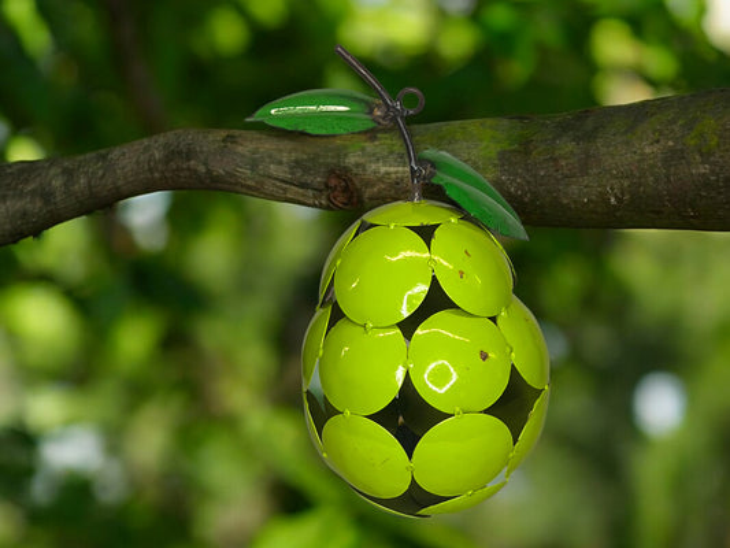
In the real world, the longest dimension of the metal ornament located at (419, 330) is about 9in.
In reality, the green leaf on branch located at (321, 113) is 1in wide.
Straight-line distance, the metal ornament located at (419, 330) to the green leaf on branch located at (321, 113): 5in.
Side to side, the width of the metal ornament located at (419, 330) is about 4in.
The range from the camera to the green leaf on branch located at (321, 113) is 28in.
